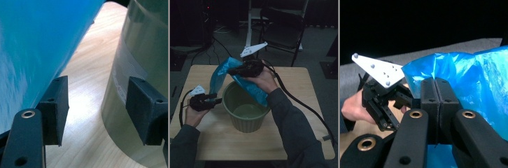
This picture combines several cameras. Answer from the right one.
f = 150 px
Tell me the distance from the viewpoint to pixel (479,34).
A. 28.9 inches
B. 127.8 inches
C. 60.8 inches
C
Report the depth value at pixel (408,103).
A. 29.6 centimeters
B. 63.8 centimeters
A
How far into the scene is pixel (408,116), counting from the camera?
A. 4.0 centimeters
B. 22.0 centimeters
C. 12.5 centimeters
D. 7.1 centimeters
D
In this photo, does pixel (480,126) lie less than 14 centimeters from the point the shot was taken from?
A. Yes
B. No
A
